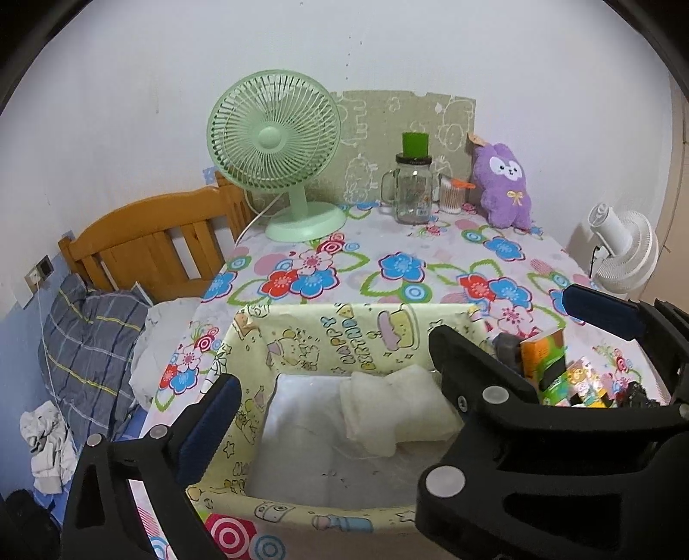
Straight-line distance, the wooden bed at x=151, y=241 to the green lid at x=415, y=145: 77 centimetres.
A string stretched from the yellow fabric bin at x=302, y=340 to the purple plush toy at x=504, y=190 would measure 53 centimetres.
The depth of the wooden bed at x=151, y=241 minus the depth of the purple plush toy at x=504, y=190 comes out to 17 centimetres.
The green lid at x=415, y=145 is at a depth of 42 centimetres.
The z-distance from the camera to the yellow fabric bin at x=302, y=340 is 22 centimetres.
